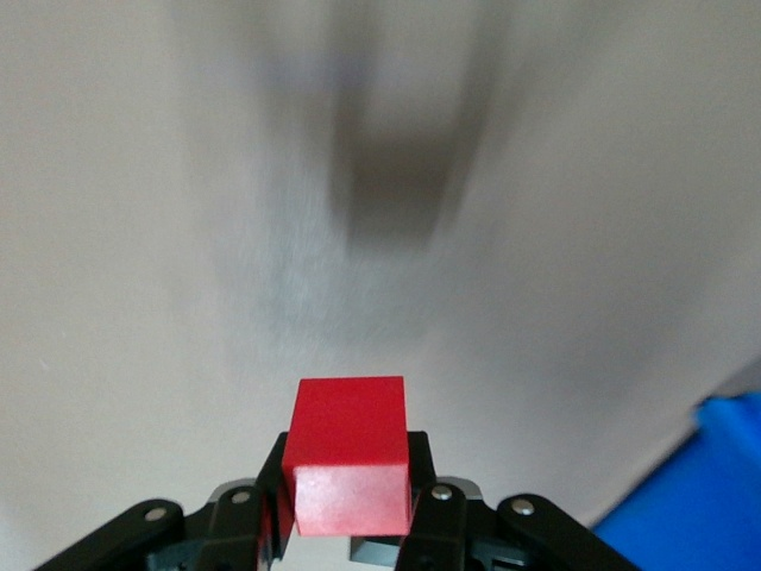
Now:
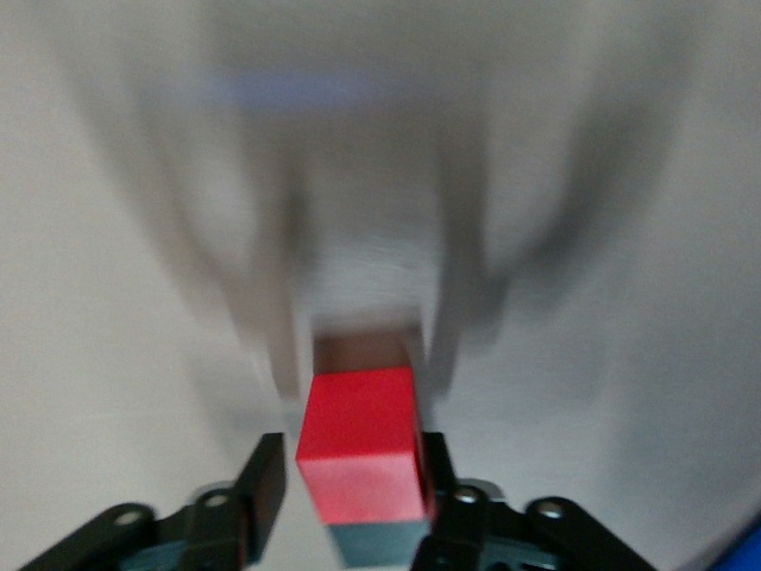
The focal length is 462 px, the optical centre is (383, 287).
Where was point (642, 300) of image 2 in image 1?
[515, 453]
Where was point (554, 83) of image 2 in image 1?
[490, 387]
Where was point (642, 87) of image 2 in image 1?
[523, 391]
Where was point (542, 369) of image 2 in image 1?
[465, 473]
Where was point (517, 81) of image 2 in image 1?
[476, 384]
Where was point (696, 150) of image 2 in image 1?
[542, 410]
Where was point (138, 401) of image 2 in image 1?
[252, 467]
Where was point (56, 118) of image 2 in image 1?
[281, 371]
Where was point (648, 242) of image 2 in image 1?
[520, 434]
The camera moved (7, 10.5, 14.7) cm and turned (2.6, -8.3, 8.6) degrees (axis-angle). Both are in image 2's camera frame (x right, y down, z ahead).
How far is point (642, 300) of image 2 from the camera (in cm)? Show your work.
In image 1: (515, 453)
Lens distortion: small
Corrected for the turn = (515, 453) rotated by (-2.6, 8.3, -8.6) degrees = (621, 459)
Disparity in y = 459 - 300 = 159 px
Pixels from centre = 459 - 287 = 172 px
Depth = (focal length * move down - pixels from centre * move ahead) / disparity = (462 * 10.5 - 172 * 14.7) / 159 = (4851 - 2528.4) / 159 = 2322.6 / 159 = 14.6 cm
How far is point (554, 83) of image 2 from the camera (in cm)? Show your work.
In image 1: (490, 387)
Lens distortion: small
Corrected for the turn = (490, 387) rotated by (-2.6, 8.3, -8.6) degrees = (581, 391)
Disparity in y = 391 - 83 = 308 px
Pixels from centre = 391 - 287 = 104 px
Depth = (focal length * move down - pixels from centre * move ahead) / disparity = (462 * 10.5 - 104 * 14.7) / 308 = (4851 - 1528.8) / 308 = 3322.2 / 308 = 10.8 cm
